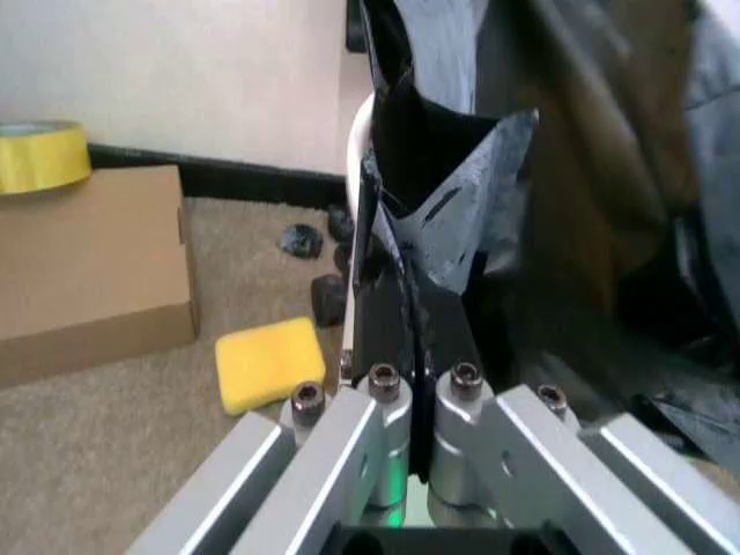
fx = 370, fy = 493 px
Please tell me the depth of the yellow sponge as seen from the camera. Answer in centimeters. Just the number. 41.7
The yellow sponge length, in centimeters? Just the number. 11.4
